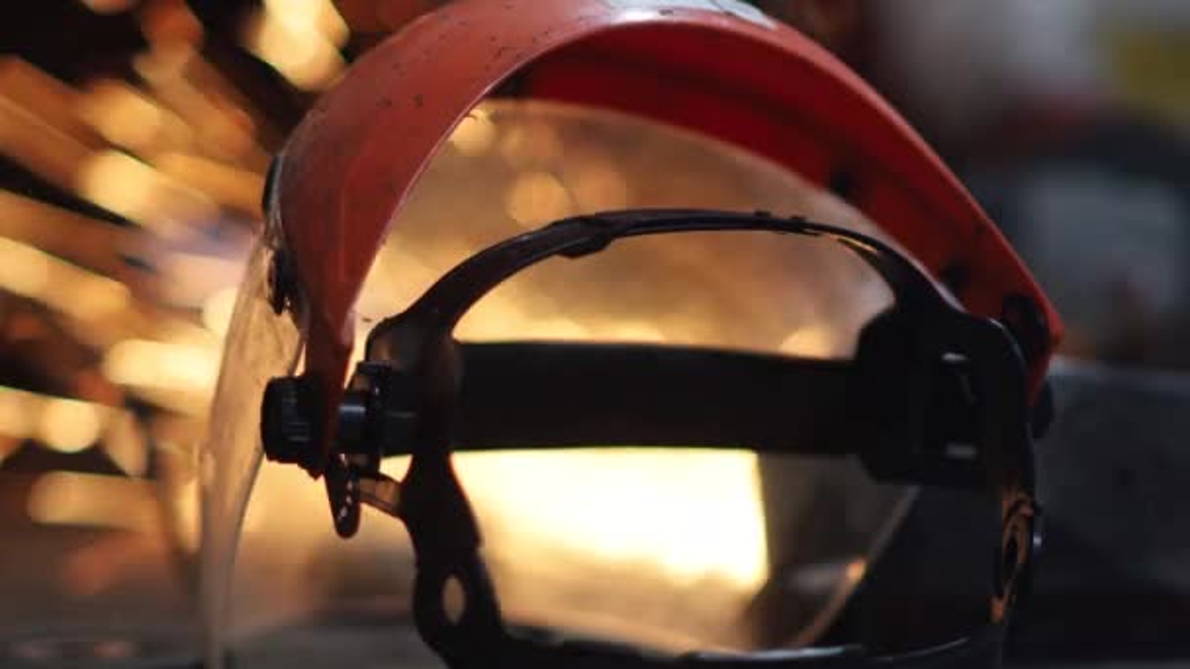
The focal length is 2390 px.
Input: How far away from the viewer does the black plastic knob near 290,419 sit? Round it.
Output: 26 in
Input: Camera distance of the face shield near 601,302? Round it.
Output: 37 in
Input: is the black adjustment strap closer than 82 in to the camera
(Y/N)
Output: Y
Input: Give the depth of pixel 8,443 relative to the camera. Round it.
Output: 47 in
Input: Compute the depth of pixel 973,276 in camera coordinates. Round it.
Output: 32 in
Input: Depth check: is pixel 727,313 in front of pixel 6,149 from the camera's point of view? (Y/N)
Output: Y
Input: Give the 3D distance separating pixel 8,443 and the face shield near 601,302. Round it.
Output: 16 in
